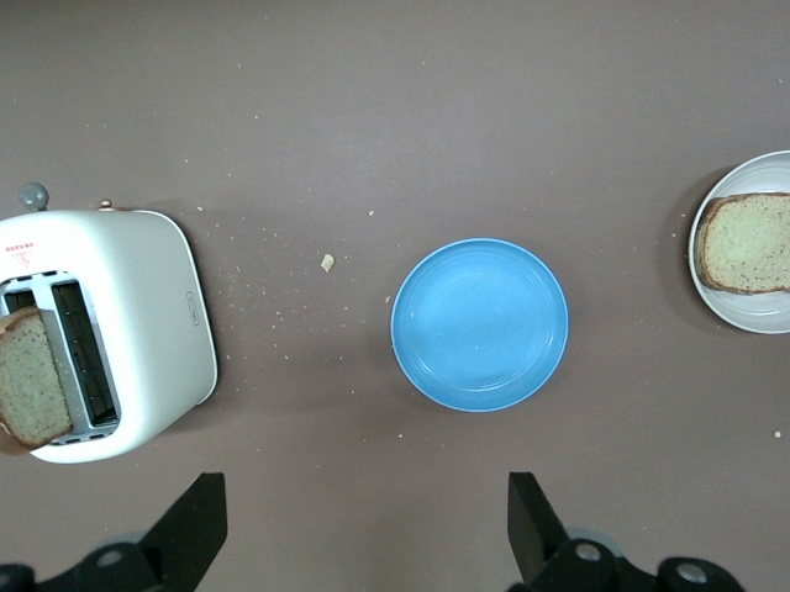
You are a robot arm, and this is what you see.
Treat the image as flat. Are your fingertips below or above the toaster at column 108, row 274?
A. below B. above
A
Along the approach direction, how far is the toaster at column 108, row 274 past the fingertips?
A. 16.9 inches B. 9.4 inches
B
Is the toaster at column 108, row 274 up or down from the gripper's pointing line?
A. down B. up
B
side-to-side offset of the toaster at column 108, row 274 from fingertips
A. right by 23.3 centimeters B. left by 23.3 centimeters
B
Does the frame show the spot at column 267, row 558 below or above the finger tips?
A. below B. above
A
